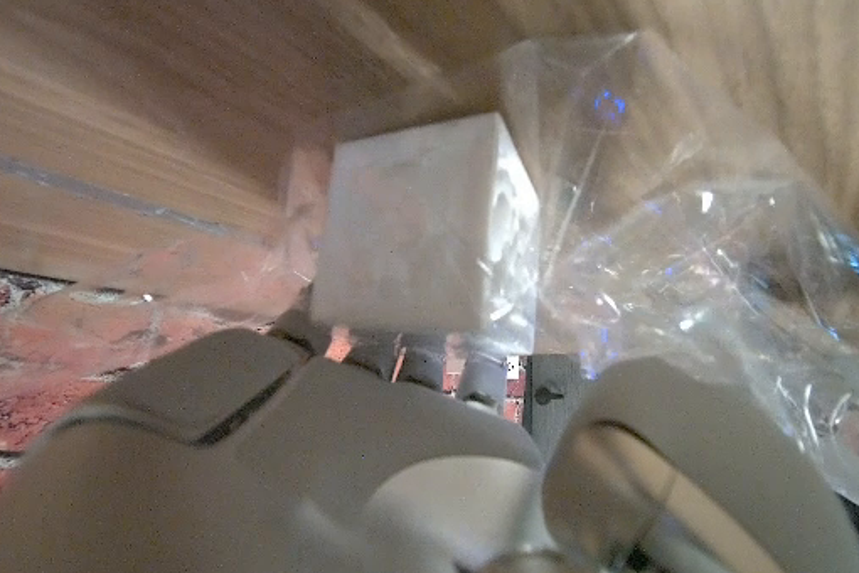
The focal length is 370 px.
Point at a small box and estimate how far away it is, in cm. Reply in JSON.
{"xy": [420, 231], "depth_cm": 9.0}
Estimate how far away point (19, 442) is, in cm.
31.1
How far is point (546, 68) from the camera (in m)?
0.082
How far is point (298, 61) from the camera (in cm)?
8.9
